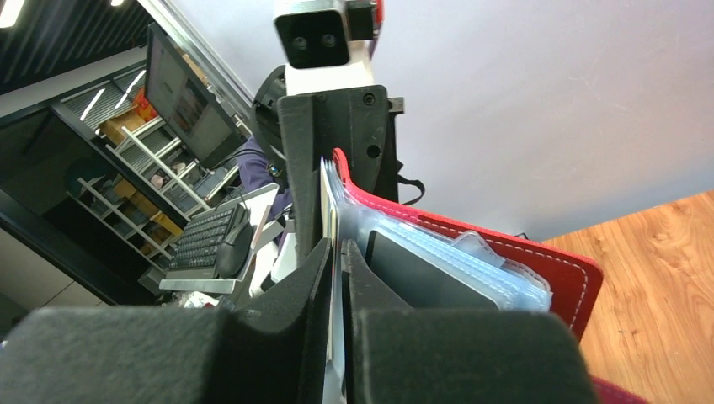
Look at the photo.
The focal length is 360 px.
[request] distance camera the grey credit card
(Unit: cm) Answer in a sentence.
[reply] Along the camera's viewing axis, the grey credit card is 11.5 cm out.
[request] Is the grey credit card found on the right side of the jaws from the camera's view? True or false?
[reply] True
